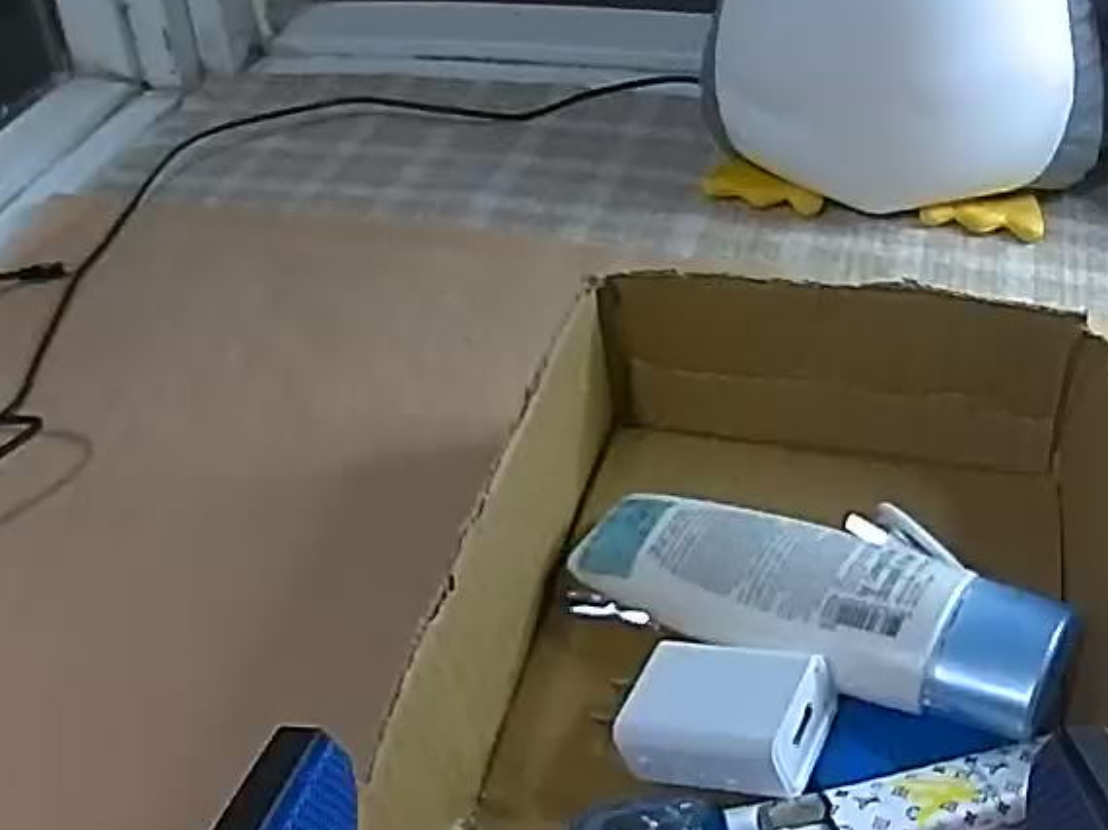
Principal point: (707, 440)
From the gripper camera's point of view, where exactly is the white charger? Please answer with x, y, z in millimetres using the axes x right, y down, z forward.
(12, 71, 285)

